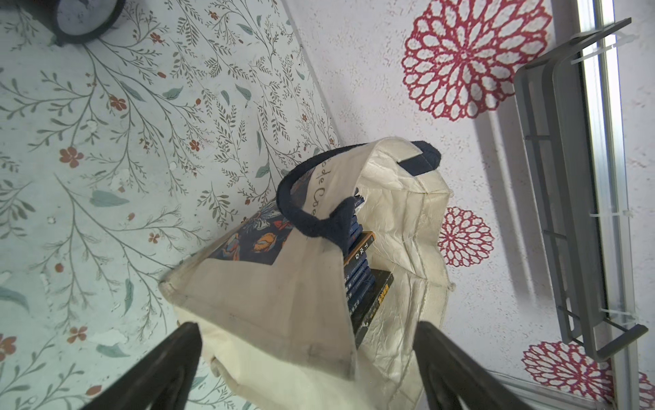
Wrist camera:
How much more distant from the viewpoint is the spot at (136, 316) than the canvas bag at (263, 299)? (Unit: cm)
Roughly 6.4 centimetres.
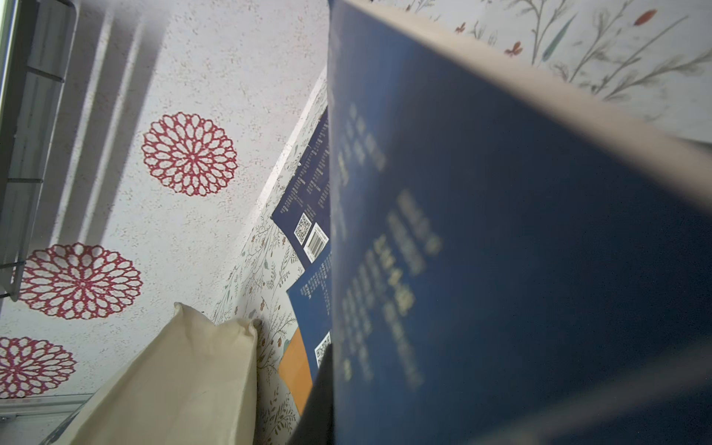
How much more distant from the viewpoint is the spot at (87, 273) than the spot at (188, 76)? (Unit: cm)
Roughly 9.0 centimetres.
